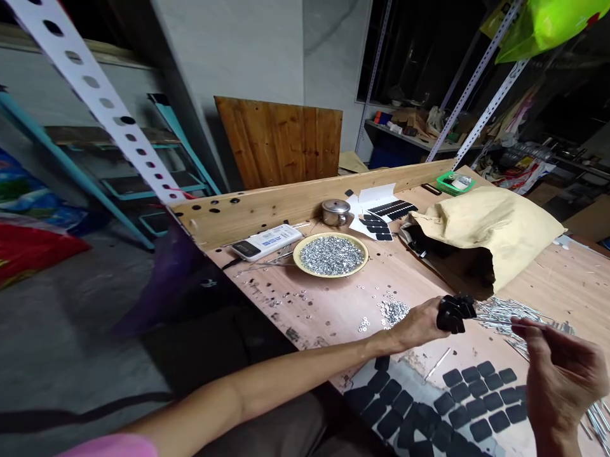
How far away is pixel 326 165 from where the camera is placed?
1.600 m

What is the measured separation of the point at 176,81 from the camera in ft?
3.706

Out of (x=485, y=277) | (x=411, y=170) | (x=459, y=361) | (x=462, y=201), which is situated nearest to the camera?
(x=459, y=361)

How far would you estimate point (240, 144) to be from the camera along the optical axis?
1.256m

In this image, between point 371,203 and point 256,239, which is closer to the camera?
point 256,239

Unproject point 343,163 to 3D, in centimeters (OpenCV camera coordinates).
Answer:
(30.5, -72.4, 175.4)

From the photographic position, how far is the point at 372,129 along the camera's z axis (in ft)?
6.307

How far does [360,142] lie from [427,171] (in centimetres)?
144.3

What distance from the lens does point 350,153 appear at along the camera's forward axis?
1785 mm

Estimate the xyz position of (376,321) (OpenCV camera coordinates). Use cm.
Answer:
(14.4, 27.3, 42.7)

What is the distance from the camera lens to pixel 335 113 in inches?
50.63

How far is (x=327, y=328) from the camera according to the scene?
435 millimetres

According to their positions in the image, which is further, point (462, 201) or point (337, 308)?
point (462, 201)

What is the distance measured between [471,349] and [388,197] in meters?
0.730

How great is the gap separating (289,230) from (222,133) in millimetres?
900

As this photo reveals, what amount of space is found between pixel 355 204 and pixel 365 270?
0.342 metres

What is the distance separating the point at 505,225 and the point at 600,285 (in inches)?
25.31

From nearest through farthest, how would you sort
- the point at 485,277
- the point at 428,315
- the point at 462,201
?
the point at 428,315
the point at 485,277
the point at 462,201

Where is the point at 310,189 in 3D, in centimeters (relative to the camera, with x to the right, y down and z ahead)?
(1.7, -14.2, 61.1)

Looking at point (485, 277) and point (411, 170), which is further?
point (411, 170)

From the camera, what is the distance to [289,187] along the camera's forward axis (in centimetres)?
57.9

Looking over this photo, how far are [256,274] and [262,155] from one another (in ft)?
3.444

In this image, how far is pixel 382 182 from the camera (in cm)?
75.3
